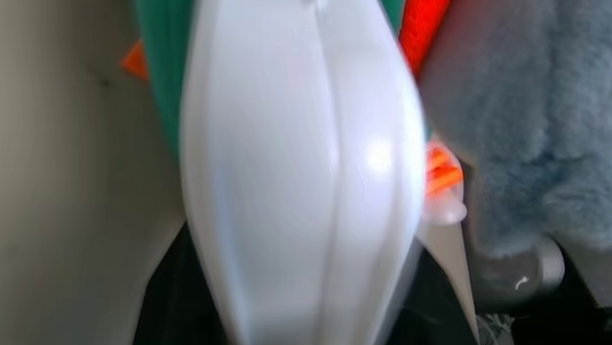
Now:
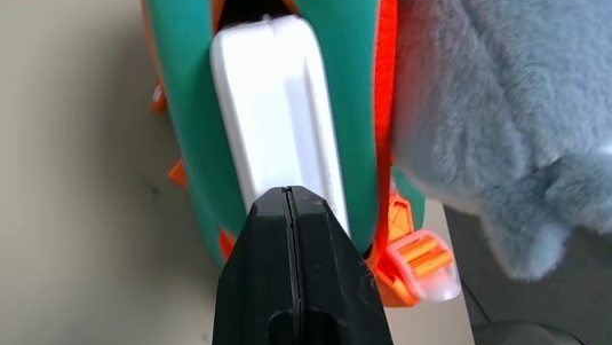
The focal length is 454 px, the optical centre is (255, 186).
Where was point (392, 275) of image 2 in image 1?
hidden
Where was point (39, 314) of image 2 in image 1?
out of view
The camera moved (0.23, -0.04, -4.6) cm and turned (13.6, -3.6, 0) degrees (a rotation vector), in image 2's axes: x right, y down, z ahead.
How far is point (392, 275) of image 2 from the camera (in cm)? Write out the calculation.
In image 1: hidden, so can't triangulate
Depth: about 24.1 cm
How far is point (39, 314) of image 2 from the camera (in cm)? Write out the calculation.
In image 1: out of view, so can't triangulate
Depth: about 26.3 cm
